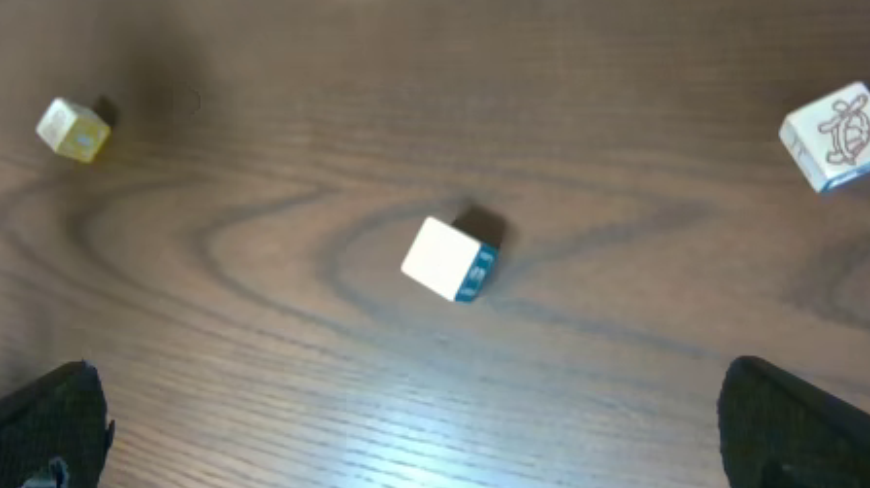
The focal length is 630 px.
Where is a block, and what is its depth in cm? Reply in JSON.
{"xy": [843, 140], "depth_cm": 24.3}
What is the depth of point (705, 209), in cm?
28.4
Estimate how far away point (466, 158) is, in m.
0.336
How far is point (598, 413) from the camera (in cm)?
28.4
